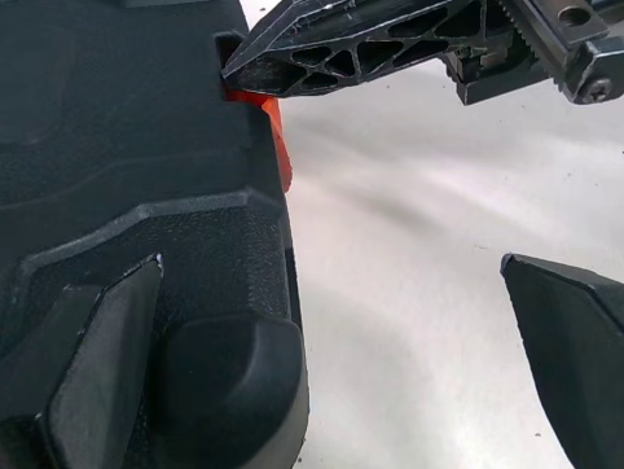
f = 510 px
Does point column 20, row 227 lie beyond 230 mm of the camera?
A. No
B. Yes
A
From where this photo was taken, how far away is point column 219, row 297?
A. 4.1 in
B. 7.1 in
A
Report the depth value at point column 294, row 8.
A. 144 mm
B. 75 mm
A
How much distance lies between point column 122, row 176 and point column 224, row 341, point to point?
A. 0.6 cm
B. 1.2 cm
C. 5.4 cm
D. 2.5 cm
C
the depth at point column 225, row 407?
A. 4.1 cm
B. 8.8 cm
B
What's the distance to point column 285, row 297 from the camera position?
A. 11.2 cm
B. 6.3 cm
A
